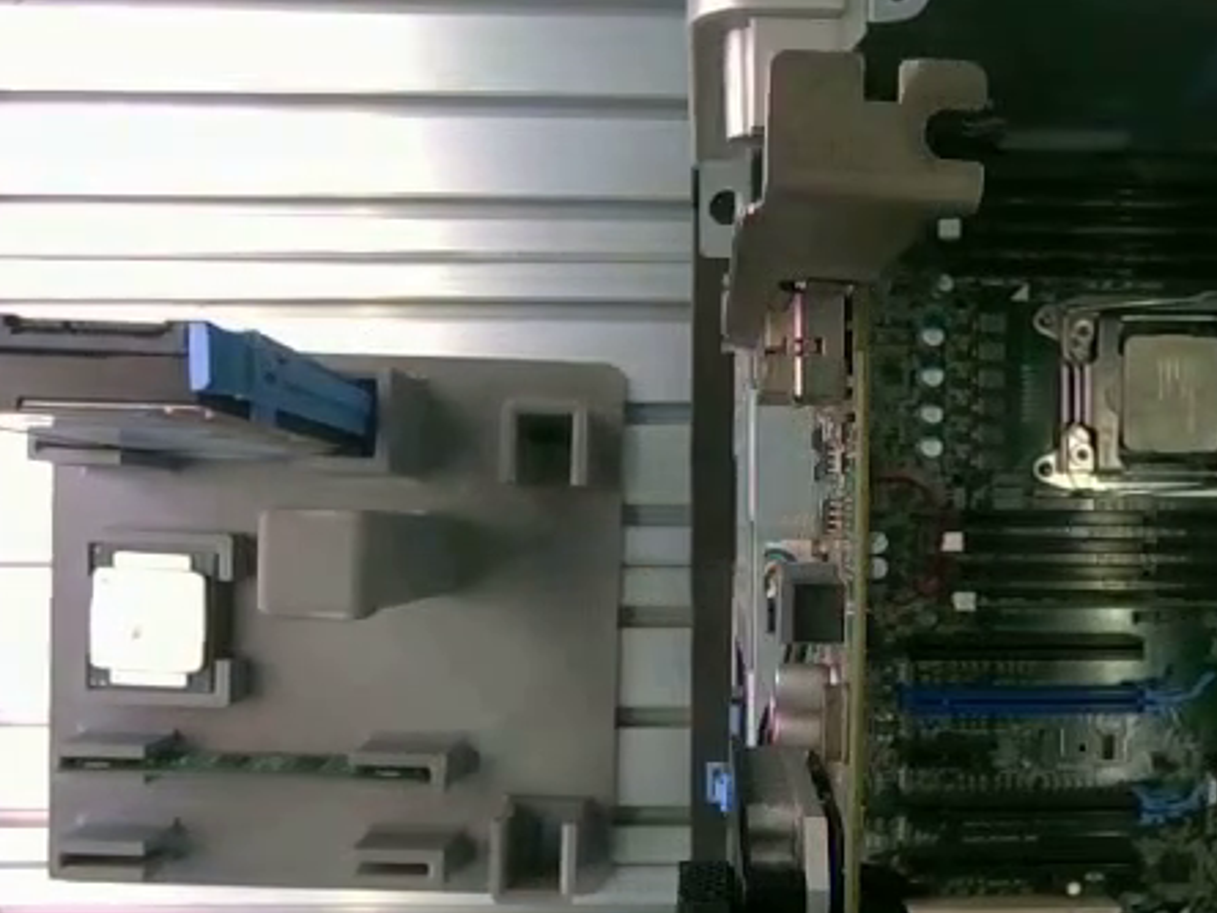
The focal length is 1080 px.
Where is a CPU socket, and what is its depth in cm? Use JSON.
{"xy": [1166, 376], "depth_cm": 40.2}
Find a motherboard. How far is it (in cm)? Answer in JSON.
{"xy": [1177, 478], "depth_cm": 40.6}
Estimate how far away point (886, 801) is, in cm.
41.1
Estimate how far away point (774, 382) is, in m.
0.143
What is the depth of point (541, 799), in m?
0.417
